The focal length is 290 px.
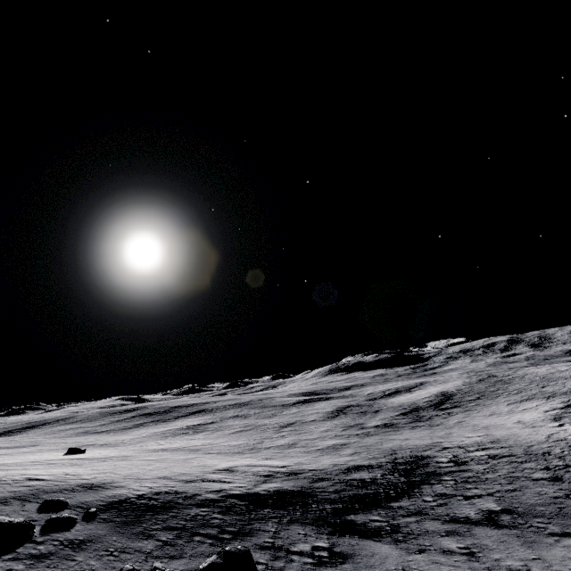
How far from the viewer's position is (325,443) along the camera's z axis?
3212 centimetres

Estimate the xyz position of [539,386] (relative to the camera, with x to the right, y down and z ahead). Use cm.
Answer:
(4256, 1698, 4788)

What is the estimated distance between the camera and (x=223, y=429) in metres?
50.4

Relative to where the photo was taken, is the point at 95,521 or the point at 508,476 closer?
the point at 95,521

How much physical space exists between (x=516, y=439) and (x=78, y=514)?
35093 millimetres

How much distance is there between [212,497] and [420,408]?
4311cm

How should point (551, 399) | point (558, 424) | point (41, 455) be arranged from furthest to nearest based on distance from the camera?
point (551, 399)
point (41, 455)
point (558, 424)

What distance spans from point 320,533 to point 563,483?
17105 mm

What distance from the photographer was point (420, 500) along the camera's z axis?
56.9 feet

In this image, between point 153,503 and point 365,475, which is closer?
point 153,503

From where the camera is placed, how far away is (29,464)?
2311cm

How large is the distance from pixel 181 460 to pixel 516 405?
45.3m

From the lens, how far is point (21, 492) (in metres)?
14.5

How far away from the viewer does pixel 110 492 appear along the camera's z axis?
1567cm

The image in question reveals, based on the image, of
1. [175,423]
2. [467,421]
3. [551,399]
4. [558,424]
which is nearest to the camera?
[558,424]

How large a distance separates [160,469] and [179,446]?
17358 millimetres

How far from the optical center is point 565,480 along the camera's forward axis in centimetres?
1877

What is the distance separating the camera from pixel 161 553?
1082 centimetres

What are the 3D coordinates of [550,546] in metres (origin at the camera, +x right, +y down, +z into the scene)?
(11.81, 11.65, 12.74)

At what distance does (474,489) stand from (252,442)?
2448 cm

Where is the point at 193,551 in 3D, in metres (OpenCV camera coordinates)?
(-3.61, 10.41, 11.16)

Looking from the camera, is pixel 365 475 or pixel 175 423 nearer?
pixel 365 475

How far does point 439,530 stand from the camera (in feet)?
46.5
